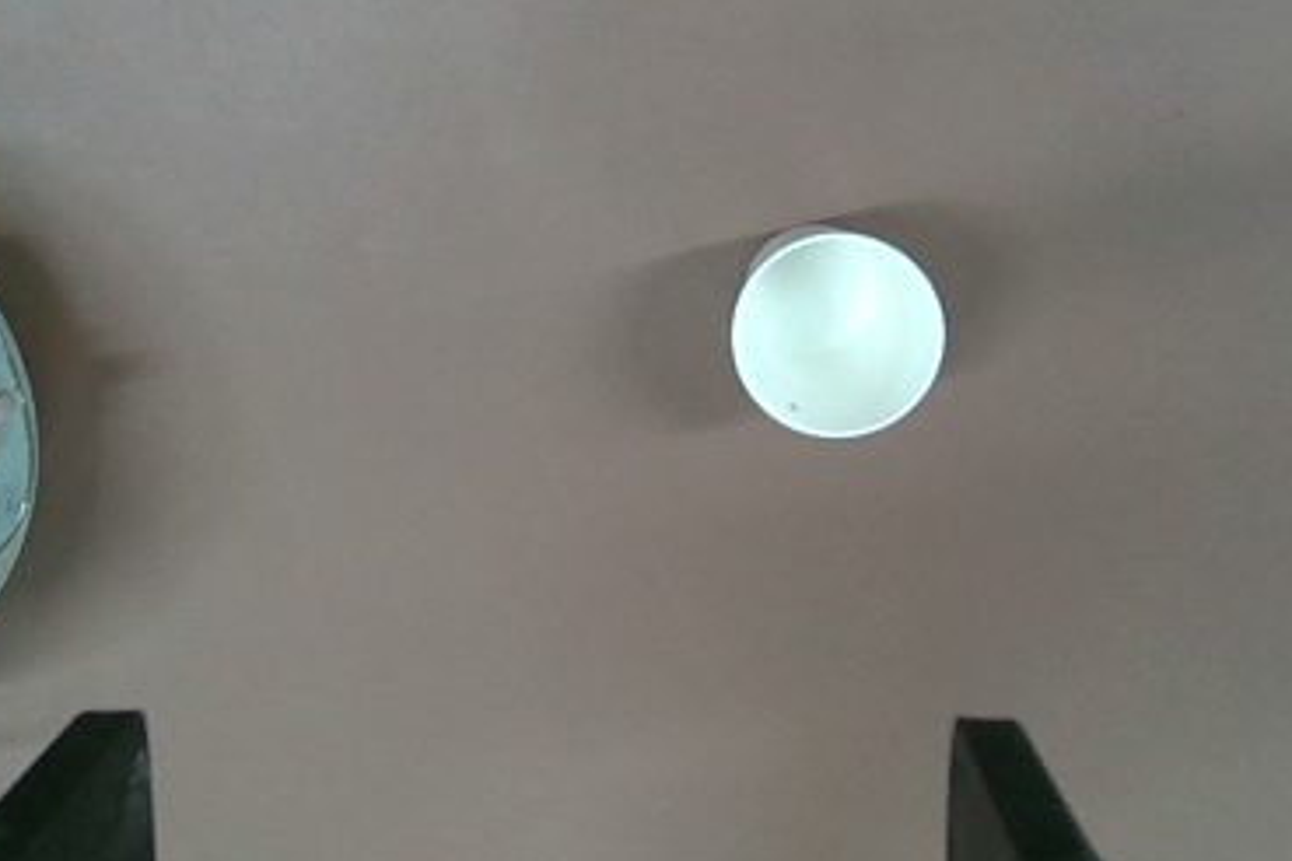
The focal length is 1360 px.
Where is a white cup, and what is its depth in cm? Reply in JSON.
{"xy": [838, 316], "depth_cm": 55.0}
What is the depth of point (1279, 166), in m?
0.563
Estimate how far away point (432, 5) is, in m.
0.557
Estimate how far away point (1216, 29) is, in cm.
55.2
